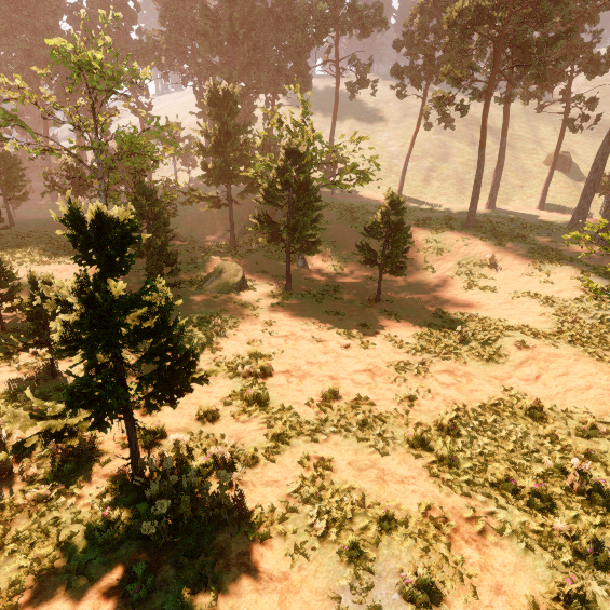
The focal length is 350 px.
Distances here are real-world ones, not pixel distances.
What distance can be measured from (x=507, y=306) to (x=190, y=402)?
1656 centimetres

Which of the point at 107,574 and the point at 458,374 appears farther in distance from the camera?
the point at 458,374

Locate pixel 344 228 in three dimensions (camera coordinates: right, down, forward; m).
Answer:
(3.56, -6.96, 31.06)

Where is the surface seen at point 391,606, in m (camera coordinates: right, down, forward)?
(1.39, 4.87, 5.85)

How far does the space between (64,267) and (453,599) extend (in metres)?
26.4

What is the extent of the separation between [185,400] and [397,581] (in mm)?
7342

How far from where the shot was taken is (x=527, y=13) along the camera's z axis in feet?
76.6

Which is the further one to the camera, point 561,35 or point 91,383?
point 561,35

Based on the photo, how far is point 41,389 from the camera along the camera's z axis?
1080cm

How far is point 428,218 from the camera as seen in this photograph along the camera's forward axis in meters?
31.3

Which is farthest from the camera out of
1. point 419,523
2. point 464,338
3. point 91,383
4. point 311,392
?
point 464,338

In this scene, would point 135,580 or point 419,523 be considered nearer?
point 135,580

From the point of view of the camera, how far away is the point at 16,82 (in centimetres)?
1859

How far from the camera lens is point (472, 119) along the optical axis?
72565 millimetres

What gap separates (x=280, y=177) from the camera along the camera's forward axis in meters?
20.2

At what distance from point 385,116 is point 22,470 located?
82115 millimetres

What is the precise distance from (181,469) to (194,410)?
2.74 meters

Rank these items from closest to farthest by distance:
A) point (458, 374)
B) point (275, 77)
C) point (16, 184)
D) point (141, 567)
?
1. point (141, 567)
2. point (458, 374)
3. point (16, 184)
4. point (275, 77)

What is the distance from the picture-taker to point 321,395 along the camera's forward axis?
11324 millimetres

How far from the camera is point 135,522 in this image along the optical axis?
6.79 meters

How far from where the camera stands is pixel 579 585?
19.5ft

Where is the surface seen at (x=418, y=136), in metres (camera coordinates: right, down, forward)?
(20.85, -31.21, 63.51)

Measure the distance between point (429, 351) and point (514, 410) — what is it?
13.2ft
